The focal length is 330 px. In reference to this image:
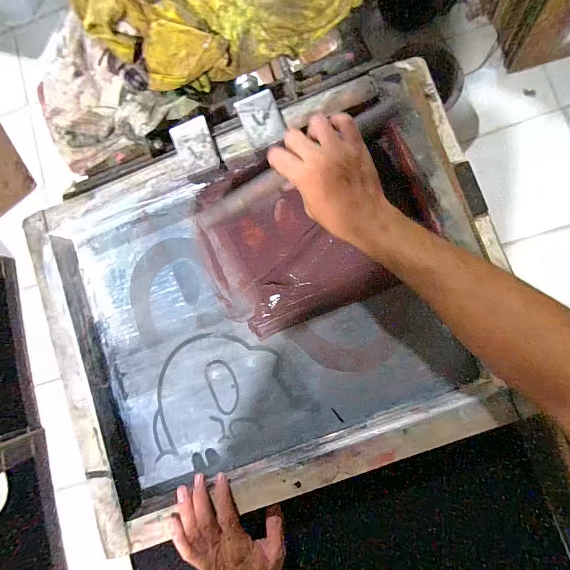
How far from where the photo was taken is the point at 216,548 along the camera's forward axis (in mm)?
410

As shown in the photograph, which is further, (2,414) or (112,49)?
(2,414)

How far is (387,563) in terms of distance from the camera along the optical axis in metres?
0.466

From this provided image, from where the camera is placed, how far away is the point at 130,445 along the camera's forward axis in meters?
0.487

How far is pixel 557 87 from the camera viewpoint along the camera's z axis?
3.468 ft

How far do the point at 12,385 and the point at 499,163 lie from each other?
1.993 meters

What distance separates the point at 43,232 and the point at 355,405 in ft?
1.682

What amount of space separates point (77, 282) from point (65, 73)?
30.1 cm

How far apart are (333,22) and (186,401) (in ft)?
1.952

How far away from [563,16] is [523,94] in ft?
0.751

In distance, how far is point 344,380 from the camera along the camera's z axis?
0.453 meters

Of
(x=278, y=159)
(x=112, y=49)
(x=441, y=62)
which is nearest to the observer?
(x=278, y=159)

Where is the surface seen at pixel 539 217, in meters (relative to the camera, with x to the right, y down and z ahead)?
(0.878, -0.235, 1.085)

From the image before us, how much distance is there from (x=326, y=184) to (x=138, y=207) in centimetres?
31.1

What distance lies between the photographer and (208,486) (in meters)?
0.427

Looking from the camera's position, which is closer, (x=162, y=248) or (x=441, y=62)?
(x=162, y=248)

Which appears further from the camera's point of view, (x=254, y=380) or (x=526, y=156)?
(x=526, y=156)

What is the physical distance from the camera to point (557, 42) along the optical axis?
0.980 m

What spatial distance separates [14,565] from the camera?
120.7 centimetres

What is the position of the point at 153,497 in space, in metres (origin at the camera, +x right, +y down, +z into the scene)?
(-0.185, 0.299, 0.482)

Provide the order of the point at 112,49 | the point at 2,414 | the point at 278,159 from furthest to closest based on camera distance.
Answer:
the point at 2,414, the point at 112,49, the point at 278,159

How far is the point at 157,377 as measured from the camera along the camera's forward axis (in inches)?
19.43

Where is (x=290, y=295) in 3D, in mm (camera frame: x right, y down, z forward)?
(8, 15, 466)
